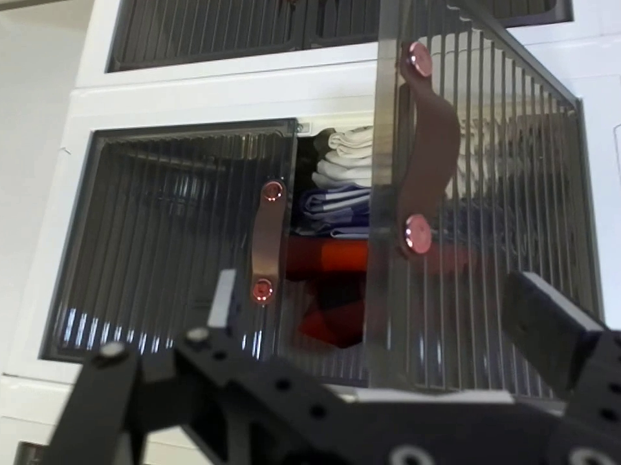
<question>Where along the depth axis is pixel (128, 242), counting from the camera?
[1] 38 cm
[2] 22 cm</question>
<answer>1</answer>
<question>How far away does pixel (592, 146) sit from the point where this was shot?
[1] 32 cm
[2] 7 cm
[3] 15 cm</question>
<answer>1</answer>
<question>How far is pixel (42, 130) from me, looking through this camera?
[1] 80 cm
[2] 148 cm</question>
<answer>1</answer>
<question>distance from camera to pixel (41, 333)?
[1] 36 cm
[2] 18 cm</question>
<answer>1</answer>
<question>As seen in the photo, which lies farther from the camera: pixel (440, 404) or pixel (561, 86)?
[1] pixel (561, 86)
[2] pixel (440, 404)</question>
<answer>1</answer>
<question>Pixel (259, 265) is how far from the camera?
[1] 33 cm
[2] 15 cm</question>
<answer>1</answer>
